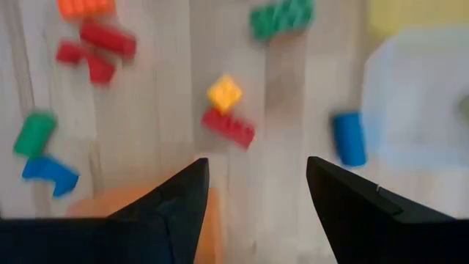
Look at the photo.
[request] For this frame, decide whether the end effector is aligned with the yellow block seen at (225,92) to within 0.009 metres. (yes/no)
[reply] no
[request] Work out how far the blue cylinder seen at (349,139) is from the camera's viewpoint. Measure in meters. Just the number.
[reply] 0.267
[request] how far in front of the tool tip is the yellow block seen at (225,92), along the approach
Measure in meters. Just the number.
[reply] 0.186
[request] For alignment with the green block seen at (39,125), what lateral step should the arm take? Measure in meters.
[reply] left by 0.278
[request] Going 0.52 metres along the direction the fingers point: short of the green block seen at (39,125) still? (yes/no)
[reply] no
[request] Sideways move to line up with the blue cylinder seen at (349,139), please. Measure in meters.
[reply] right by 0.118
